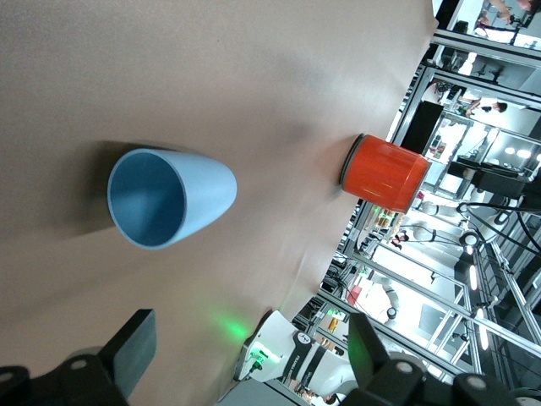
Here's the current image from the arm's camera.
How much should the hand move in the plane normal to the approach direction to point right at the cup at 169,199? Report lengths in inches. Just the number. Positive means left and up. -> 3.6, 2.2
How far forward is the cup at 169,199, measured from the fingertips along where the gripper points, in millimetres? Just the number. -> 159
